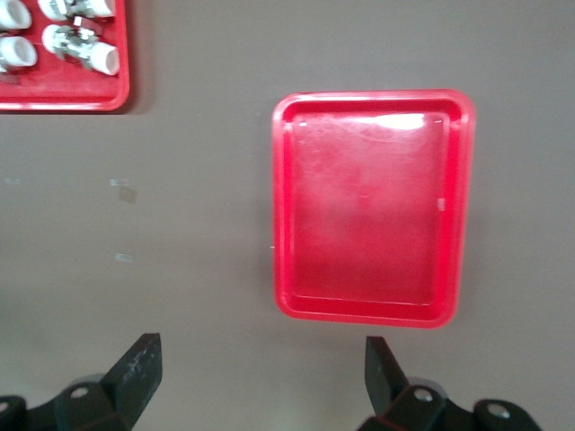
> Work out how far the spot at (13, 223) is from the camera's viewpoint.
63.3 centimeters
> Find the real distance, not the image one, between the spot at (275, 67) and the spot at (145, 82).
20.9 centimeters
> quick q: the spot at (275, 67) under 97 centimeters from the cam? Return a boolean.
True
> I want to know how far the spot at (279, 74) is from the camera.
50.4 centimeters
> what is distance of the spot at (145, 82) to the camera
54.1 centimeters
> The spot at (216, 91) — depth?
52.4 centimeters
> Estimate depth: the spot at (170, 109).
54.2 centimeters
